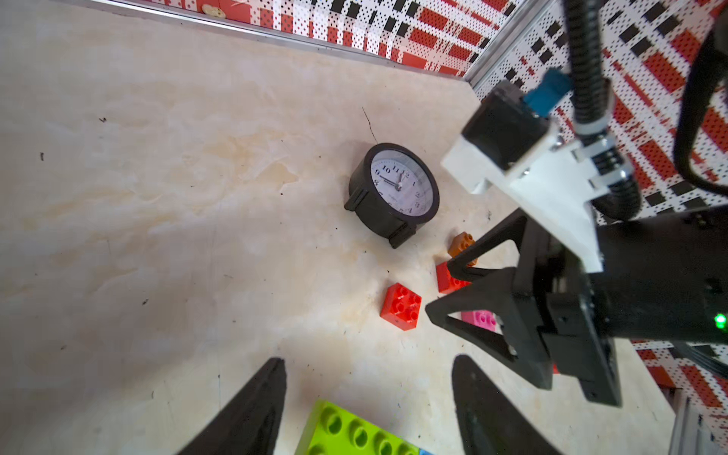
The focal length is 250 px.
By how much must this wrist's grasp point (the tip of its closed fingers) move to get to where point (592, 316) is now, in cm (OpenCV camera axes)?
(10.0, -1.2, 1.9)

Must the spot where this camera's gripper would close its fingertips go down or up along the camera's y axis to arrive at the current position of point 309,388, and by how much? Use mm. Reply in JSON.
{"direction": "down", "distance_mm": 71}

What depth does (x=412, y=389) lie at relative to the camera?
240mm

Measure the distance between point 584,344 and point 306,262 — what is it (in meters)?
0.203

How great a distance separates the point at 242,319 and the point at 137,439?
80 millimetres

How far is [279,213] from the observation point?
0.830ft

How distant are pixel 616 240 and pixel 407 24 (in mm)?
515

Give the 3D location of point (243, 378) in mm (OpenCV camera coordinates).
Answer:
(-90, 105, 186)

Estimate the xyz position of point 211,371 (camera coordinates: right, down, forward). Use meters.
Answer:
(-0.110, 0.096, 0.179)

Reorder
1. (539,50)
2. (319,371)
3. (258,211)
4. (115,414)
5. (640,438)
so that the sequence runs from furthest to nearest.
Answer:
(539,50)
(640,438)
(258,211)
(319,371)
(115,414)

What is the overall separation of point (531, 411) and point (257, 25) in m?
0.600

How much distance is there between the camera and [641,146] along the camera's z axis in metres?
0.459

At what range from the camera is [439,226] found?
1.159 feet

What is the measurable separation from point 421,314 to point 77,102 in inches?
14.10

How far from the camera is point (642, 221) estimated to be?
0.134 meters

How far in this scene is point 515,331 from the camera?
137 mm

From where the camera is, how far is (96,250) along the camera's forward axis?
0.178 metres

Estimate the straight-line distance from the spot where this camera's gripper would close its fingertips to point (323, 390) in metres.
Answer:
0.138

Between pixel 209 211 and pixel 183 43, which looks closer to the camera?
pixel 209 211

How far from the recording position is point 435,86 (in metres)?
0.526

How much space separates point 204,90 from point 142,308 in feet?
0.690

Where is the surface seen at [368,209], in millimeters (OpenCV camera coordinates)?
(1, -16, 281)

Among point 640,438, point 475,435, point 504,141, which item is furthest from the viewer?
point 640,438

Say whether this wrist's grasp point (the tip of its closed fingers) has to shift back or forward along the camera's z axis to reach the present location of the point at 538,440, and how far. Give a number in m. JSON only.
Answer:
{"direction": "back", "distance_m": 0.036}

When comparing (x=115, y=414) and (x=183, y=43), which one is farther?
(x=183, y=43)

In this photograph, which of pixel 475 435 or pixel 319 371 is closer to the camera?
pixel 475 435

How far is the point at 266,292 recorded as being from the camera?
8.56 inches
